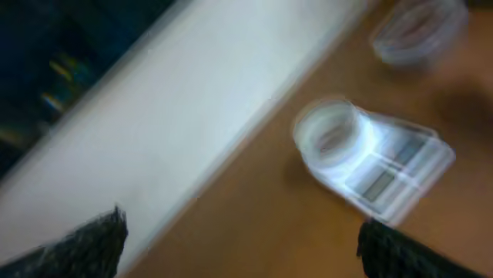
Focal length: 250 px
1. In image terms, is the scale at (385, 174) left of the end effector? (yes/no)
no
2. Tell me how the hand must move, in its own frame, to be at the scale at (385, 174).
right: 21.7 centimetres, down: 14.8 centimetres, forward: 25.6 centimetres
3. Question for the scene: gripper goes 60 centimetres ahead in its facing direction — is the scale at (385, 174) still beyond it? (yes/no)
no
